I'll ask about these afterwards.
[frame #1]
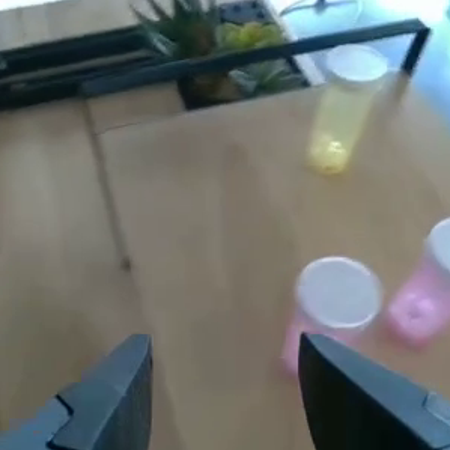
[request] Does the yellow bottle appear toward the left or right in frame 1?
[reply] Right
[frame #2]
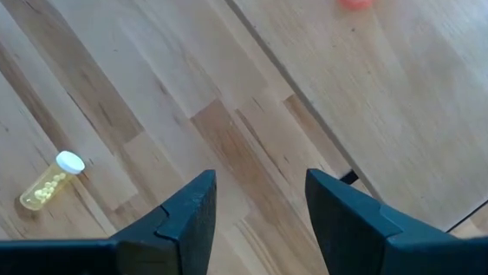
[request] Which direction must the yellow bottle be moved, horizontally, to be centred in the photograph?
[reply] Right
